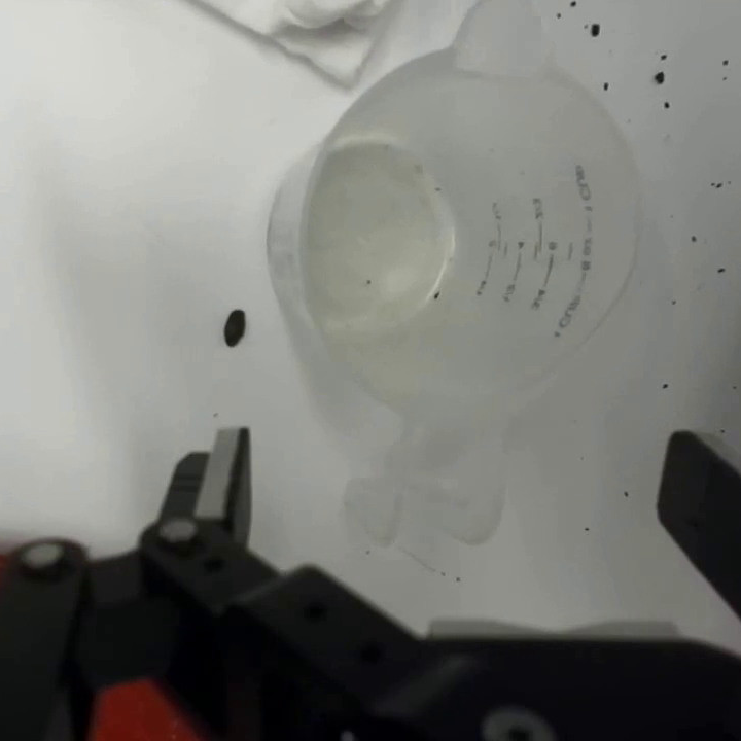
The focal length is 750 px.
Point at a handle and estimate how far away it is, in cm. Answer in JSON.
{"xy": [500, 47], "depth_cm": 24.8}
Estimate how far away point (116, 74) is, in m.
0.225
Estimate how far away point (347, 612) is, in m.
0.091
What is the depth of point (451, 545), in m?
0.277
